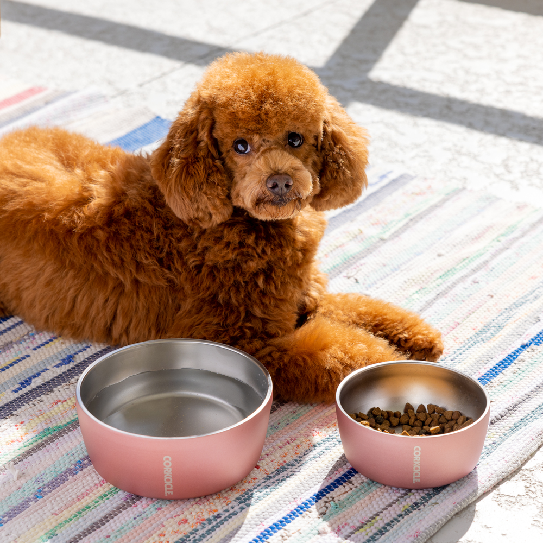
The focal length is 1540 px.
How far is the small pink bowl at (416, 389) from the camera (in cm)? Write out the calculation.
Endpoints: (337, 421), (489, 421)
Real size ~ 16.2 cm
Size in pixels = 489 - 337 = 152 px
Distance = focal length * real size / size in pixels = 1540 * 16.2 / 152 = 164.1 cm
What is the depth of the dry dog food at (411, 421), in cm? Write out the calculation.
Endpoints: (352, 418), (474, 419)
Real size ~ 13.3 cm
Size in pixels = sqrt((474 - 352)**2 + (419 - 418)**2) = 122 px
Distance = focal length * real size / size in pixels = 1540 * 13.3 / 122 = 167.9 cm
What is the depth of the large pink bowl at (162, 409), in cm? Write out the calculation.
Endpoints: (76, 410), (270, 410)
Real size ~ 21.4 cm
Size in pixels = 270 - 76 = 194 px
Distance = focal length * real size / size in pixels = 1540 * 21.4 / 194 = 169.9 cm
